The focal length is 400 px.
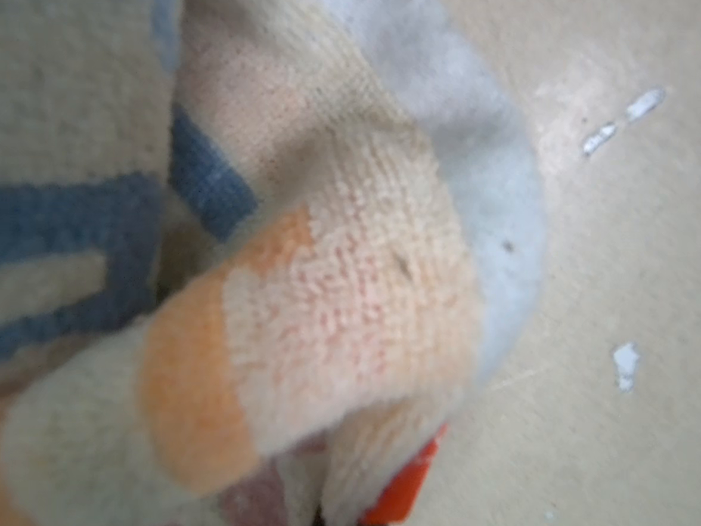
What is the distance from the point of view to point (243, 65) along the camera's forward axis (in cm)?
6.7

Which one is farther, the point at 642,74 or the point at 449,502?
the point at 449,502

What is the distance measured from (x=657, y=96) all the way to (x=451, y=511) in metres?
0.086

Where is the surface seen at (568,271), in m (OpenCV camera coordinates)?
(0.040, 0.001, 0.075)

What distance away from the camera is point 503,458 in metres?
0.088

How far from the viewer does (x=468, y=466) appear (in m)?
0.088

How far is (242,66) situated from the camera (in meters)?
0.067

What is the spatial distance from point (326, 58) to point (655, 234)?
0.066 m

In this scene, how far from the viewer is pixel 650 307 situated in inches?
3.04

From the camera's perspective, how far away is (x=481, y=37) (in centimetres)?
6.2

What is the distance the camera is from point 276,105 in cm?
6.8

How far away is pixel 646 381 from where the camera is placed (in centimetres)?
8.3

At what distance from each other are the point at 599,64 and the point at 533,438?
0.224 ft

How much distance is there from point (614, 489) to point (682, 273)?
0.048 meters

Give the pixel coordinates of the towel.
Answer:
(326, 292)

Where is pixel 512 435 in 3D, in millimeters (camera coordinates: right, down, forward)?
(34, 33, 86)

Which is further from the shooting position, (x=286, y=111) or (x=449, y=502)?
(x=449, y=502)
